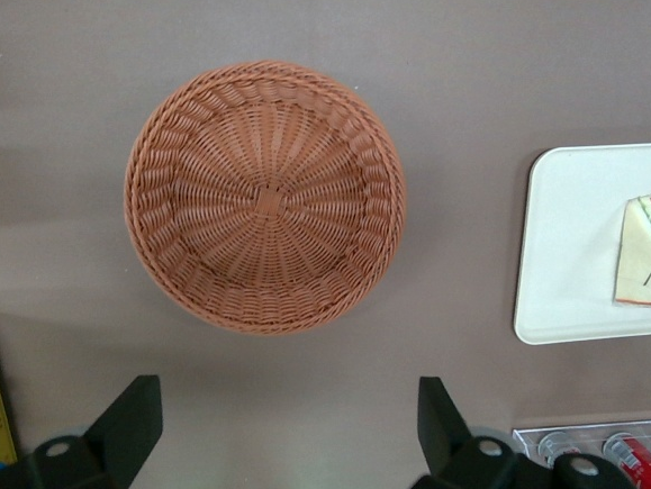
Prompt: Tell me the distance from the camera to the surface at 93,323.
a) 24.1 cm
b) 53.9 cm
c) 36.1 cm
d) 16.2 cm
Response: b) 53.9 cm

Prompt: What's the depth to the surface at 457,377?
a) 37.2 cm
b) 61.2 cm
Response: b) 61.2 cm

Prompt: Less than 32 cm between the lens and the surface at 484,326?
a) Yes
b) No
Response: b) No

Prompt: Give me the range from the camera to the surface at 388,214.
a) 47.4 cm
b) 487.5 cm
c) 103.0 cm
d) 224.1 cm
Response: a) 47.4 cm

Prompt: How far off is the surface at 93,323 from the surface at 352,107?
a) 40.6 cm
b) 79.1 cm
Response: a) 40.6 cm

